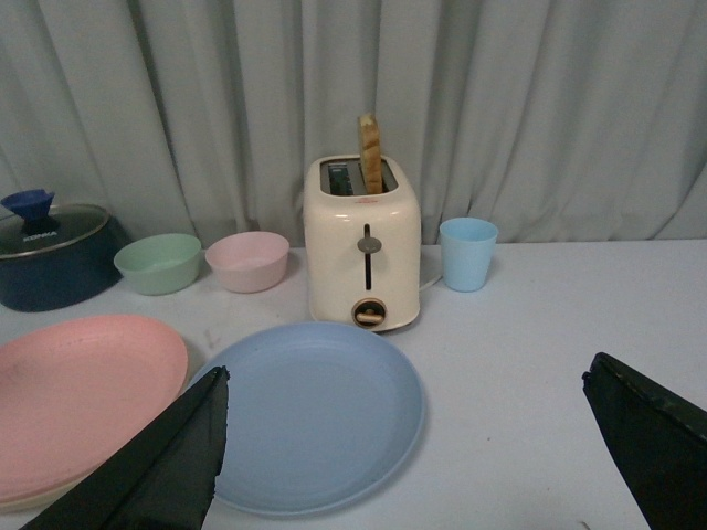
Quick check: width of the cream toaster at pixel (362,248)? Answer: 0.130 m
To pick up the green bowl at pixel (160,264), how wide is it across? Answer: 0.120 m
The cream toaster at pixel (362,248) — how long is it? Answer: 0.193 m
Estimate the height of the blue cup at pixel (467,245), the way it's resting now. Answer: 0.082 m
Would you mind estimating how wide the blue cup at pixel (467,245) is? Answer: 0.067 m
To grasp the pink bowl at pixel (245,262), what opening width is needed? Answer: 0.118 m
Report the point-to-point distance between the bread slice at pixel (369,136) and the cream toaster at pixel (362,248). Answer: 0.143 m
